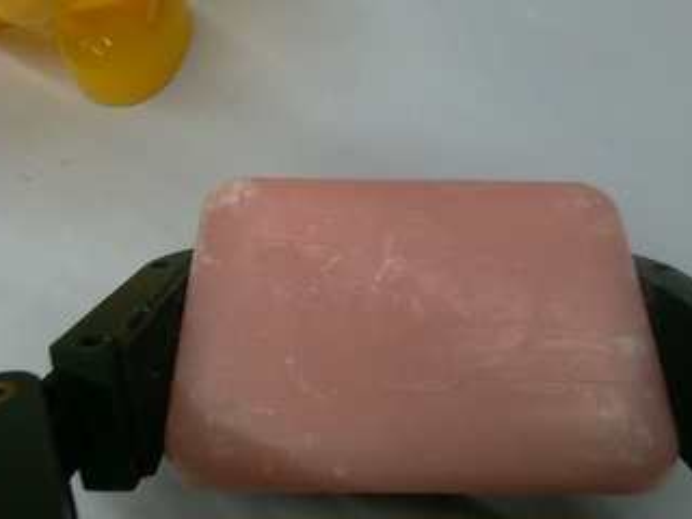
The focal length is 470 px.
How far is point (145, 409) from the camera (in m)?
0.068
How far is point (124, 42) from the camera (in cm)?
11.9
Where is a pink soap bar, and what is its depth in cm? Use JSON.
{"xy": [418, 351], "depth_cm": 6.9}
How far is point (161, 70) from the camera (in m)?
0.127
